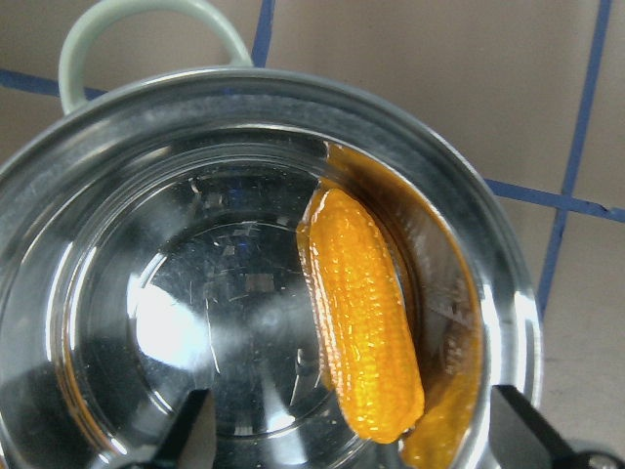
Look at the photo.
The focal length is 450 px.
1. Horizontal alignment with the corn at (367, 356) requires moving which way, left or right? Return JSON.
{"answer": "right"}
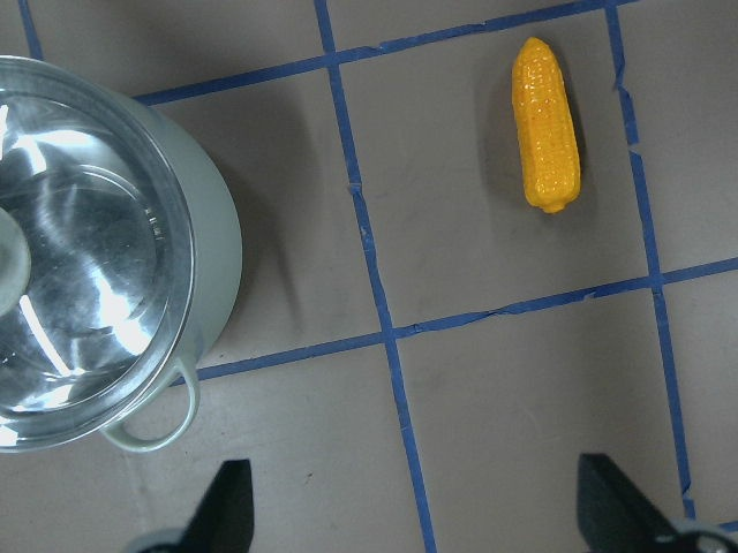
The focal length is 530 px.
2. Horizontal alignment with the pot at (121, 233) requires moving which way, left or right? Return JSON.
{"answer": "left"}
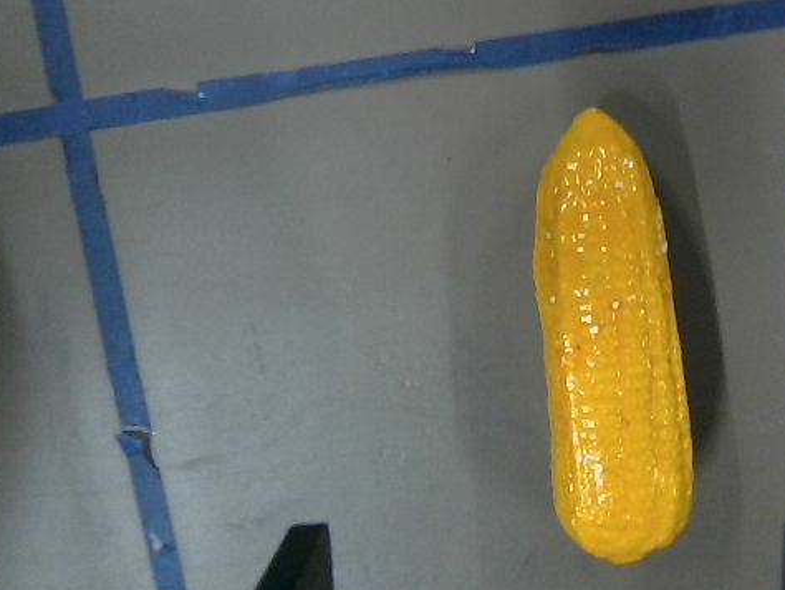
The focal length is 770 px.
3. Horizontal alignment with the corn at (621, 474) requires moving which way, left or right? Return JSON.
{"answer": "right"}
